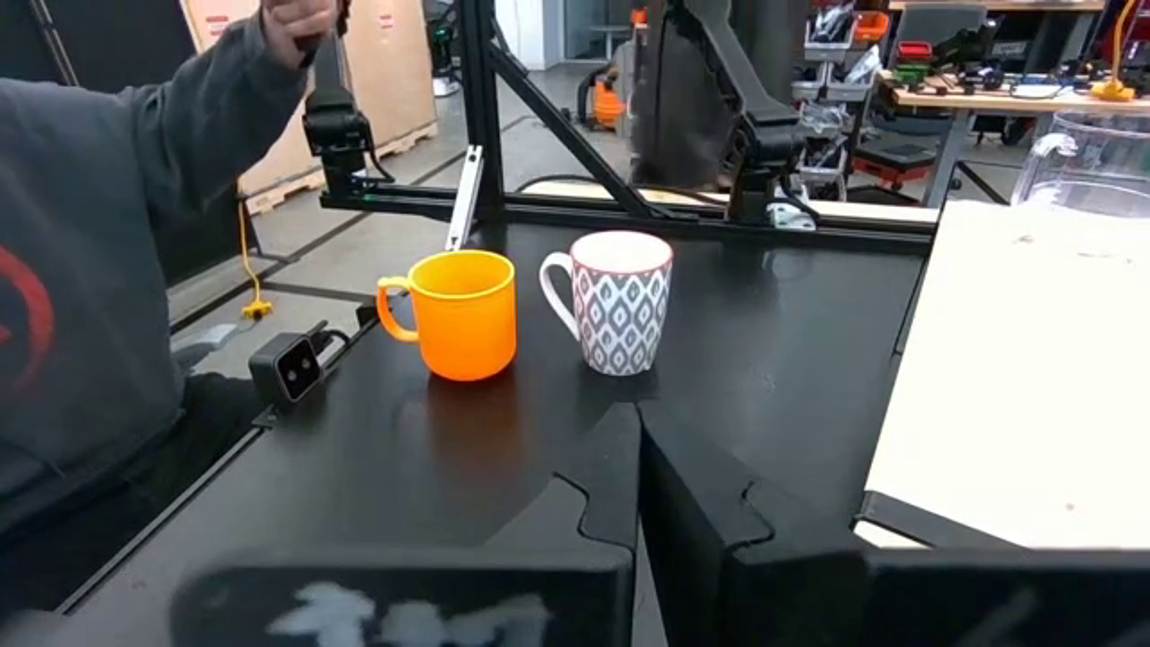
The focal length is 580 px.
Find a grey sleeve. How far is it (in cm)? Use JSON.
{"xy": [209, 117], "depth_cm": 58.0}
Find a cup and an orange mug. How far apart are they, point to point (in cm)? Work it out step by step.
Cup: at (617, 263), depth ≈ 45.4 cm
Orange mug: at (460, 281), depth ≈ 49.7 cm
Offset across the image ≈ 13.2 cm
Depth offset = 49.7 - 45.4 = 4.3 cm
Distance = sqrt(offset across the image^2 + depth offset^2) = sqrt(13.2^2 + 4.3^2) = 13.9 cm
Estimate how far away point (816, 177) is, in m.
2.021
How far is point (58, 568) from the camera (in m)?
0.582
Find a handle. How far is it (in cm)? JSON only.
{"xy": [557, 261], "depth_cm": 48.4}
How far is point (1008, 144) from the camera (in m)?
3.352
